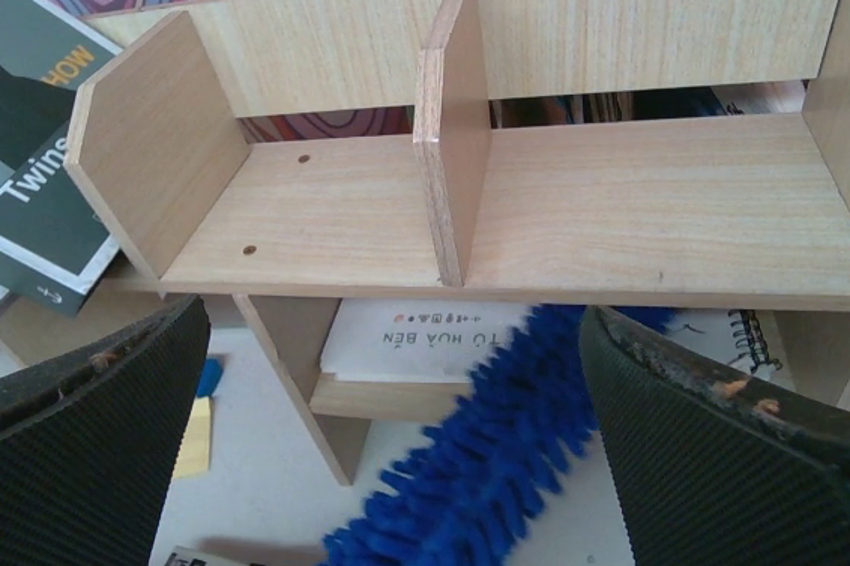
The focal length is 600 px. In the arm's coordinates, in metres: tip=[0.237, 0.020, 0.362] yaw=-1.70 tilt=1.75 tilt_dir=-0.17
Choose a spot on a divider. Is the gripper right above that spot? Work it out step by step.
Divider: at (452, 119)
Spot straight below the gripper: (457, 521)
Error right in the image: about 0.020 m
Error up in the image: about 0.141 m
Image right, in the arm's axes = (cos(yaw), sin(yaw)) = (cos(-1.70), sin(-1.70)) = (-0.129, -0.992)
Image up, in the arm's axes = (-sin(yaw), cos(yaw)) = (0.992, -0.129)
Move = error right * image right + error up * image up = 0.020 * (-0.129, -0.992) + 0.141 * (0.992, -0.129) = (0.137, -0.038) m
Goal = tip + move = (0.237, 0.020) + (0.137, -0.038) = (0.374, -0.018) m
Distance to move = sqrt(0.137^2 + (-0.038)^2) = 0.142 m
Lined up (within 0.02 m)? 0.142 >= 0.02, so no
